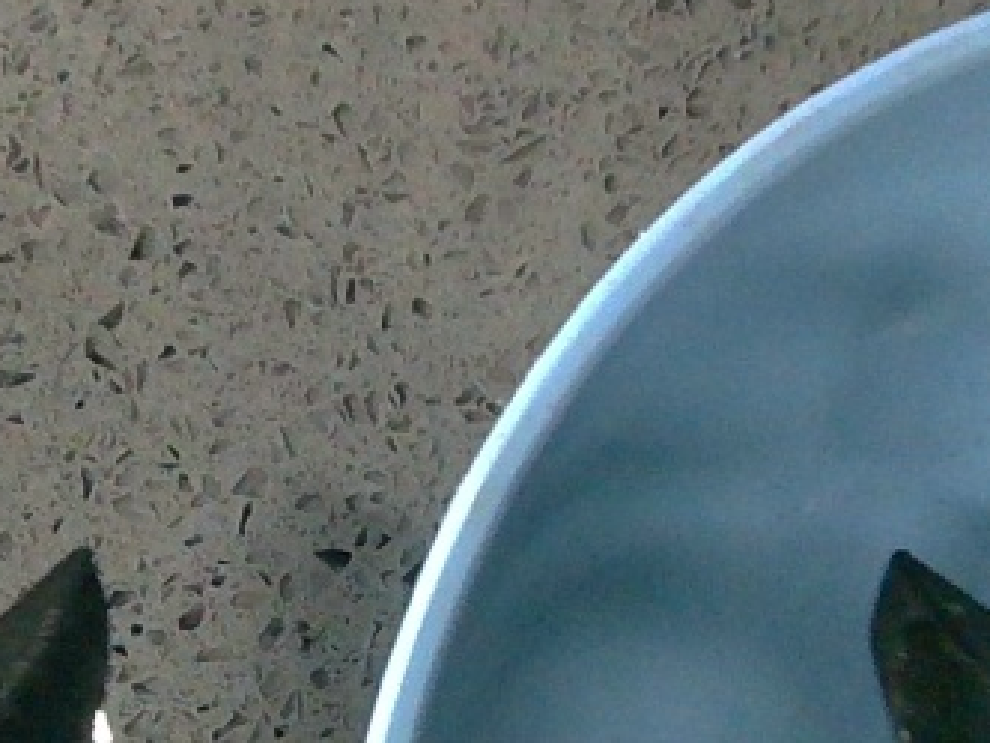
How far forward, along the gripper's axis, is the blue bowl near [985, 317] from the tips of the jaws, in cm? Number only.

1.9

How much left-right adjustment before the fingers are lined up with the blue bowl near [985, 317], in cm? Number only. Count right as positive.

4.9

